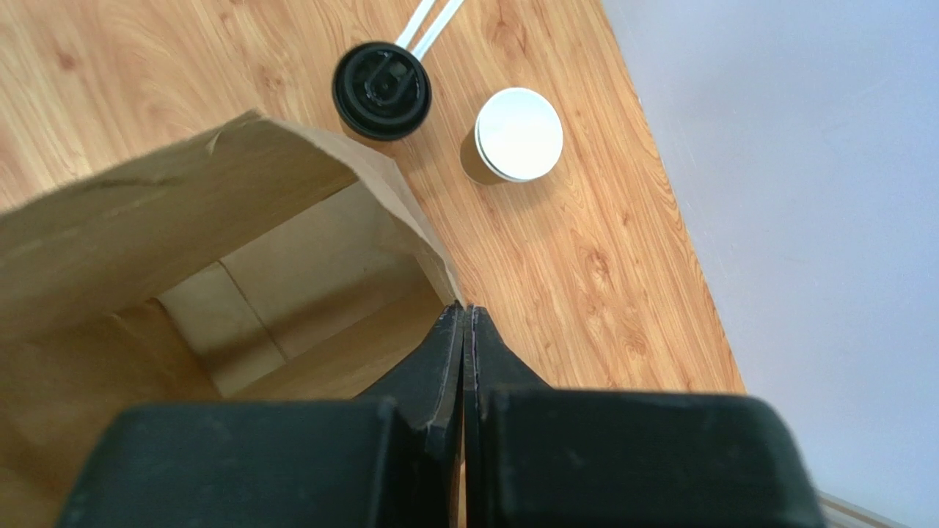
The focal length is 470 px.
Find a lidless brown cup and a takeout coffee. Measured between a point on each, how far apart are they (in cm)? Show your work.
Lidless brown cup: at (515, 135), depth ~ 45.3 cm
Takeout coffee: at (381, 91), depth ~ 41.4 cm
Difference in the image plane ~ 12.5 cm
Depth difference = 45.3 - 41.4 = 3.9 cm
Distance = sqrt(difference in the image plane**2 + depth difference**2) = sqrt(12.5**2 + 3.9**2) = 13.1 cm
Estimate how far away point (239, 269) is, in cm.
45.6
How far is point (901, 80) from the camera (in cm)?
38.1
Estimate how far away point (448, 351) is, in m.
0.102
